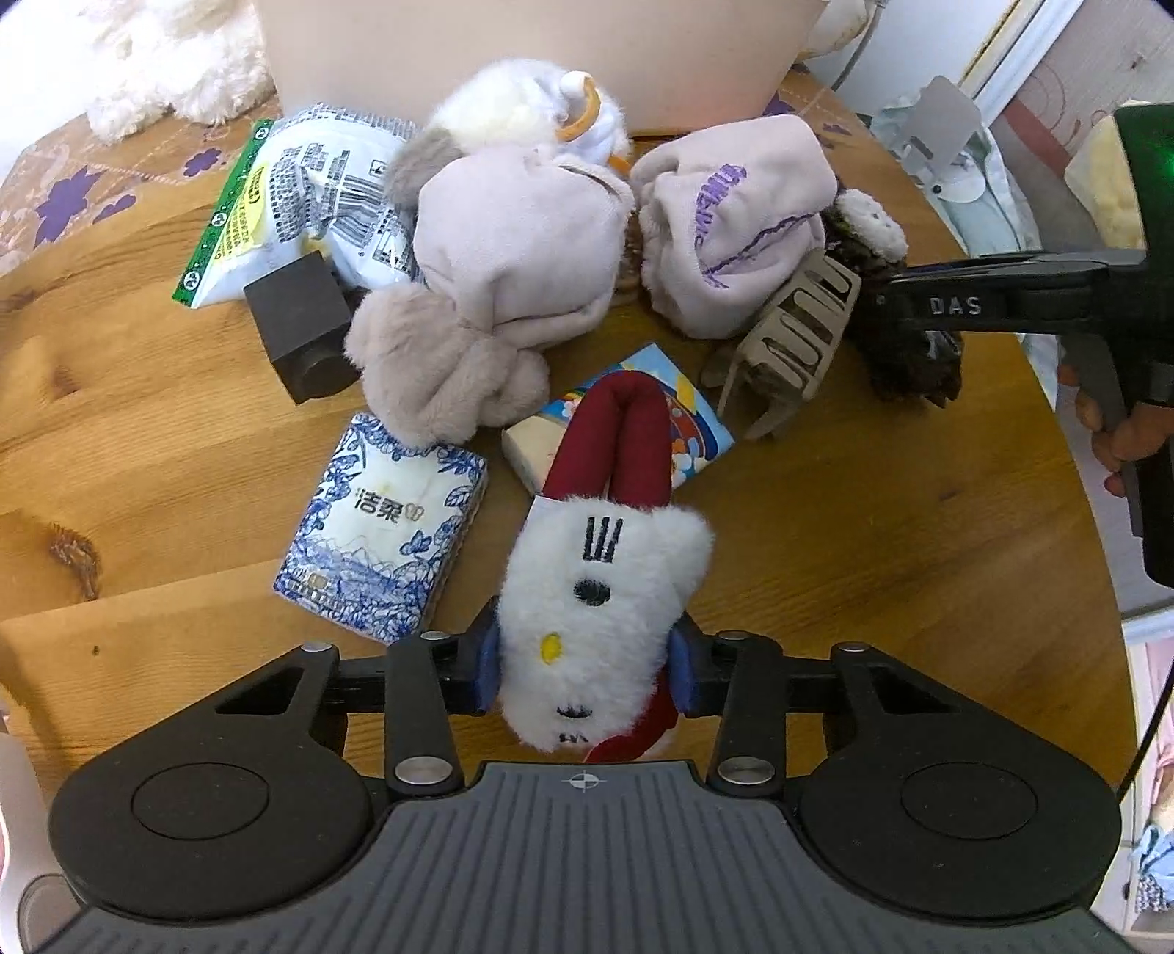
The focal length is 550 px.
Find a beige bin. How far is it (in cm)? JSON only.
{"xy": [682, 64], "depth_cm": 19.9}
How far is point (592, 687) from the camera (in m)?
0.118
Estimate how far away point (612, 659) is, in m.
0.118
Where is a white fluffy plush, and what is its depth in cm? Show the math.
Position in the image: (601, 674)
Edge pixels: (504, 581), (666, 652)
Span in the image = √((666 − 504)² + (652 − 581)²) = 177 px
Physical span ≈ 4.1 cm
Distance from the camera = focal length × physical span ÷ span in the image = 550 × 4.1 ÷ 177 = 12.7 cm
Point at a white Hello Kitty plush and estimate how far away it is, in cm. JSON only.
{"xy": [601, 574], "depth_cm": 12.4}
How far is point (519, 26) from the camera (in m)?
0.153
